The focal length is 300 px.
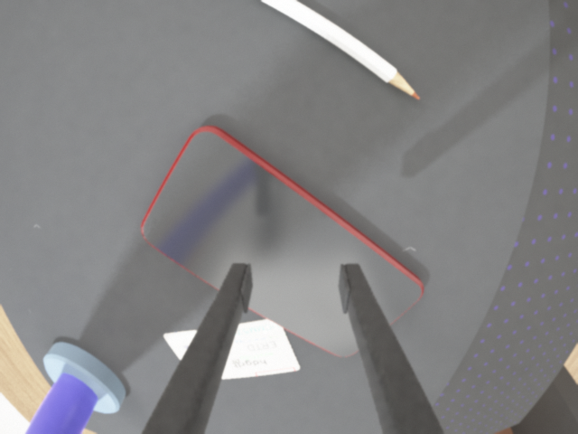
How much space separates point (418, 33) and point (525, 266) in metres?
0.168

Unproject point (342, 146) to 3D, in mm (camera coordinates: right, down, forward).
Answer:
(25, -33, 134)

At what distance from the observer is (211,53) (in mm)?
118

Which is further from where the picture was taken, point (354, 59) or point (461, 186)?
point (461, 186)

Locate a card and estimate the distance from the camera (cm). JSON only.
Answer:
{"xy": [249, 350], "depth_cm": 18.6}

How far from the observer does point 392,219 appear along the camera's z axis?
0.483 ft

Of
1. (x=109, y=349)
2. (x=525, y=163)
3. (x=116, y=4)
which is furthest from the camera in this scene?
(x=109, y=349)

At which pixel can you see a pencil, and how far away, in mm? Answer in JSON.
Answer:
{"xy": [342, 42], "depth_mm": 108}

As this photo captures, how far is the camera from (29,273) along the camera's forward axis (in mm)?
173

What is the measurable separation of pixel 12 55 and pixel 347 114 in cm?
21.2

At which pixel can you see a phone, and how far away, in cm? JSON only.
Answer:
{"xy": [273, 234], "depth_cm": 14.3}

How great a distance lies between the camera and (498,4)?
0.098 metres

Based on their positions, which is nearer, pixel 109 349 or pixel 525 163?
pixel 525 163

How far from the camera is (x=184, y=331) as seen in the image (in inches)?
7.19

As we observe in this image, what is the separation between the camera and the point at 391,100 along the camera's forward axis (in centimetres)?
12.4

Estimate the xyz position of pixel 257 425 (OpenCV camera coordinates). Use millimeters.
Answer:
(-30, 198, 233)

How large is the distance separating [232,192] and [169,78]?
0.208 feet

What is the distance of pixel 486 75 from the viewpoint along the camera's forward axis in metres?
0.115

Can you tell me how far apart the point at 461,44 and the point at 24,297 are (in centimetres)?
36.6

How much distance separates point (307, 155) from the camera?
13.6 centimetres
